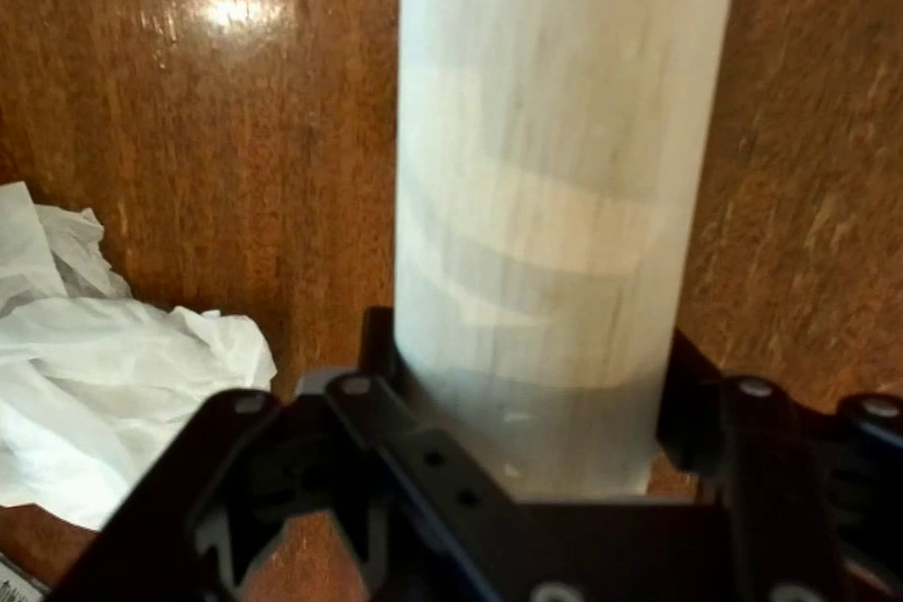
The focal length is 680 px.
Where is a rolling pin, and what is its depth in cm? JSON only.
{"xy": [561, 33], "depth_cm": 10.3}
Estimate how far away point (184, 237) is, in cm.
22.7
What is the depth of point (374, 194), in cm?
21.5
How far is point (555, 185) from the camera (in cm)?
11.2
